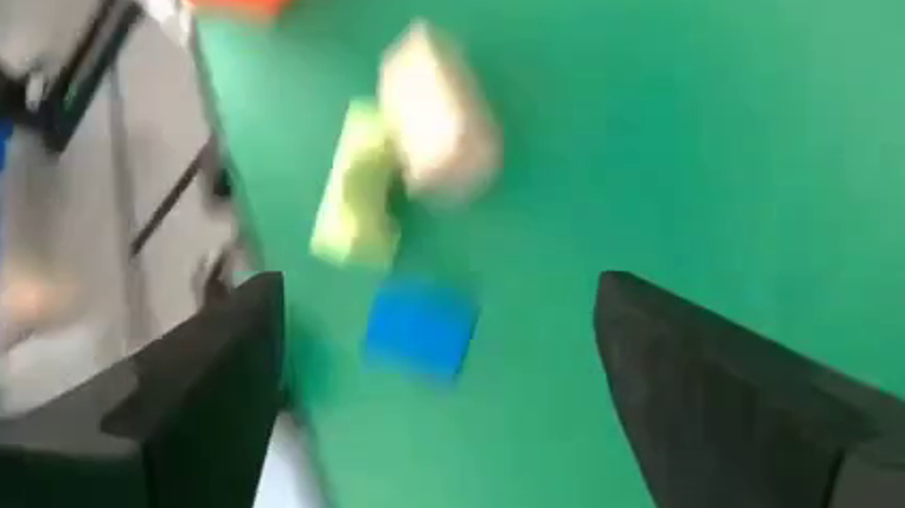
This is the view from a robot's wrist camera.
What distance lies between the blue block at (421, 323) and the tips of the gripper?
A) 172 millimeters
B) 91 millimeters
A)
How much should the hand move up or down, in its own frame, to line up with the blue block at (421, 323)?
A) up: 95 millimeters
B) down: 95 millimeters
B)
